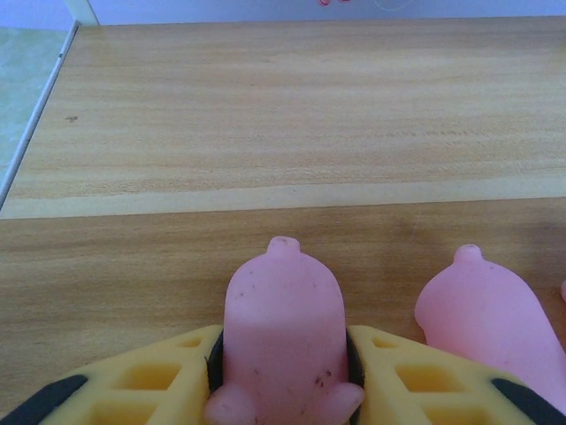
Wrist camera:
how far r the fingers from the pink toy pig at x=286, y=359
1.9 cm

